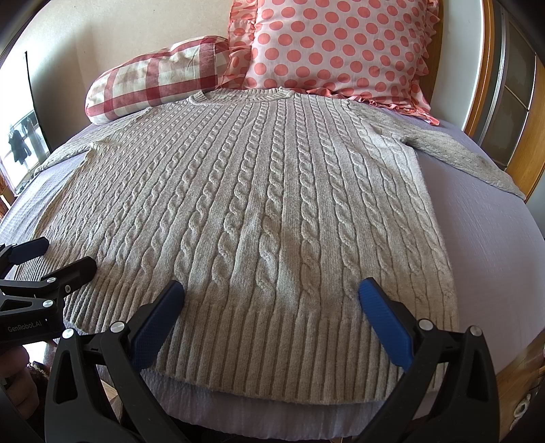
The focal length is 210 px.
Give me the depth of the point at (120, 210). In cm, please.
The depth is 15.6 centimeters.
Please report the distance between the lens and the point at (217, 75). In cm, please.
35.7 centimeters from the camera.
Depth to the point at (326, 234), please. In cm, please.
It's about 13.6 centimeters away.
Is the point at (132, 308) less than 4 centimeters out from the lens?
no
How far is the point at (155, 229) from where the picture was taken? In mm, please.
The point at (155, 229) sits about 140 millimeters away.
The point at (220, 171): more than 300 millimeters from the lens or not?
no
